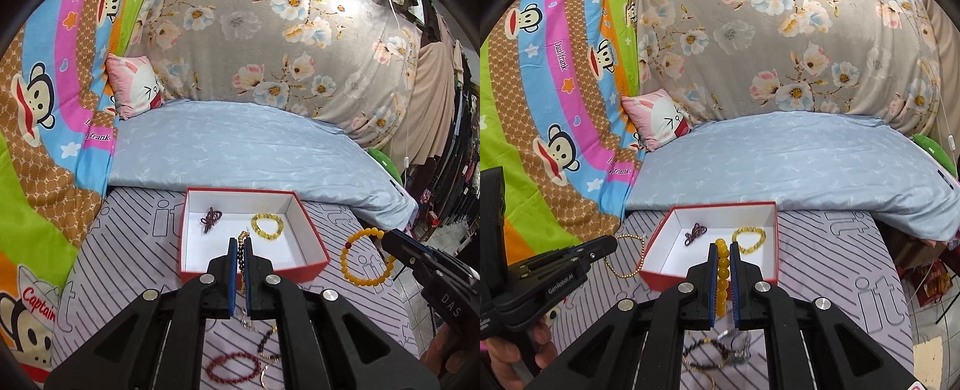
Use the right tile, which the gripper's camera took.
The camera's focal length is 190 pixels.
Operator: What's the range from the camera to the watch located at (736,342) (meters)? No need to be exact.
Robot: About 0.22 m
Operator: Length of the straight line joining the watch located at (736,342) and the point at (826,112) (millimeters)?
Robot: About 1190 mm
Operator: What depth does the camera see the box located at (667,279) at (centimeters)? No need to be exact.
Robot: About 28 cm
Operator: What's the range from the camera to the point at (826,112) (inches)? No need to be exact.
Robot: About 38 in
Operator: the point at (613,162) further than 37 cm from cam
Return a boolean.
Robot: True
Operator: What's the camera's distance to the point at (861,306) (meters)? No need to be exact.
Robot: About 0.20 m
